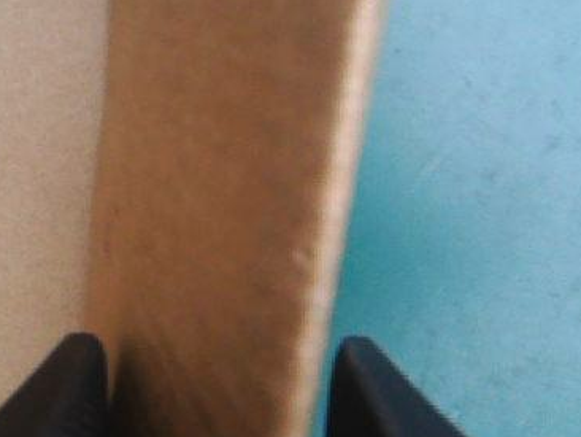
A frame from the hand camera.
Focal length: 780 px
<question>depth of the spot at pixel (23,302)
(in cm)</question>
<answer>Roughly 17.4 cm.</answer>
<question>How far does the camera sit from the spot at pixel (475,210)? (in cm)</question>
<answer>Roughly 17.0 cm.</answer>
<question>how far away is the spot at pixel (91,261) from the camera in this shot
(in cm)</question>
<answer>Roughly 16.2 cm.</answer>
